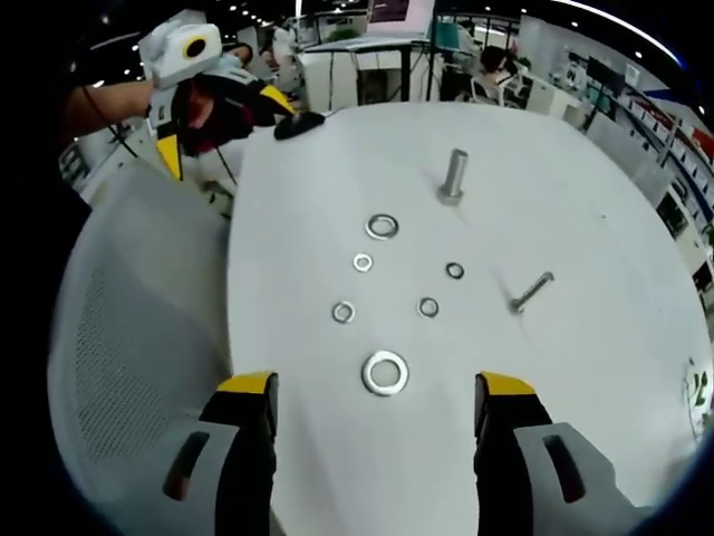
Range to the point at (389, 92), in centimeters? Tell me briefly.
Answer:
The range from the camera to the point at (389, 92) is 186.5 centimeters.
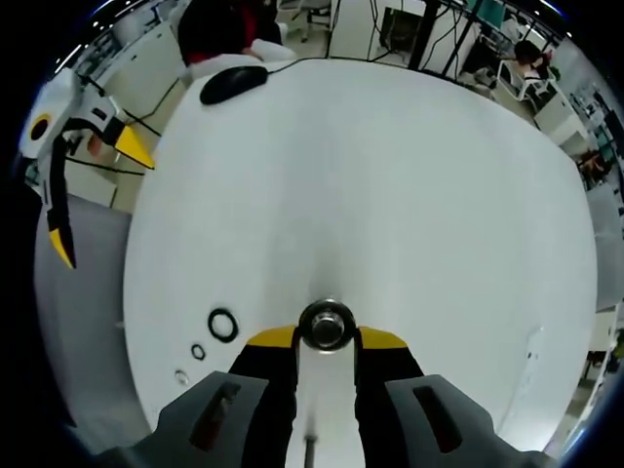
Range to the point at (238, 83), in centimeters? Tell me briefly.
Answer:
The range from the camera to the point at (238, 83) is 21.9 centimeters.
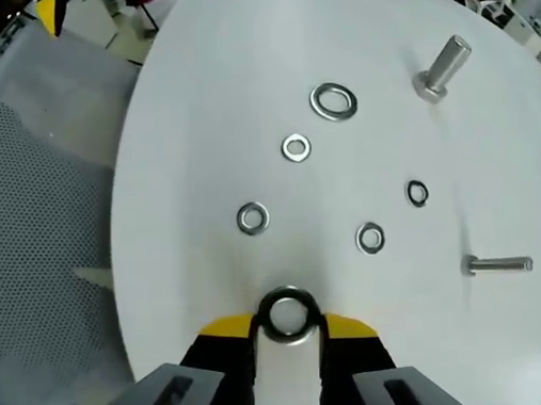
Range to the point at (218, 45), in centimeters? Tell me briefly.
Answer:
The range from the camera to the point at (218, 45) is 17.3 centimeters.
